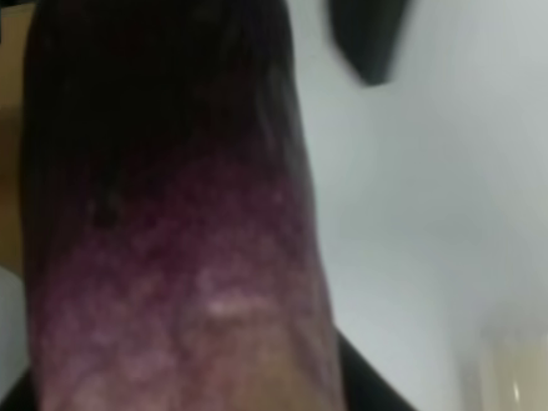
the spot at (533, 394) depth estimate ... 334 millimeters.
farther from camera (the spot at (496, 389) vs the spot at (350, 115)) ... The spot at (350, 115).
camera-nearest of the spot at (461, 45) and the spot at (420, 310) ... The spot at (420, 310).
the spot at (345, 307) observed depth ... 356 millimeters.
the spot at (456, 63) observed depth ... 404 millimeters.
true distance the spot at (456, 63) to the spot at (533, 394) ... 170 millimeters.
